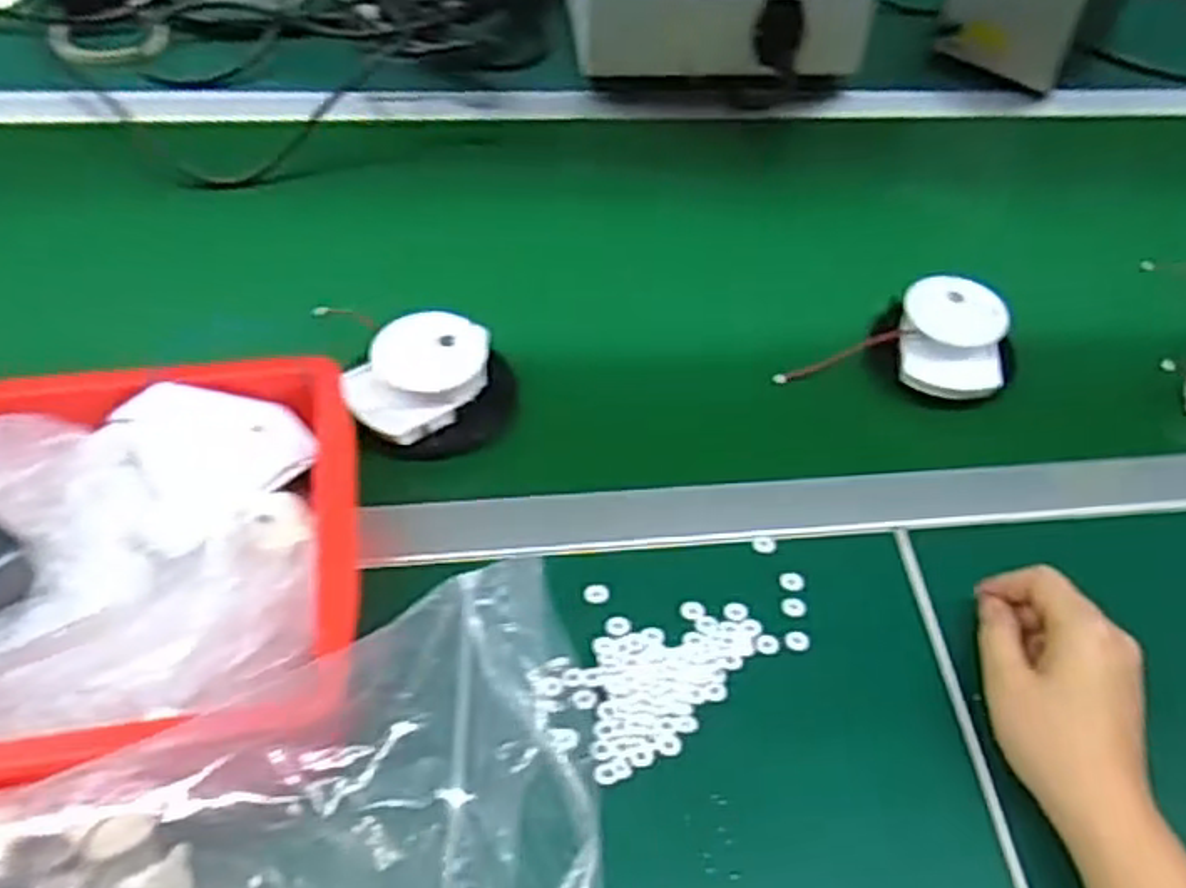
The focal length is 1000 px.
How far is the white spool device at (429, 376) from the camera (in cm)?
60.3
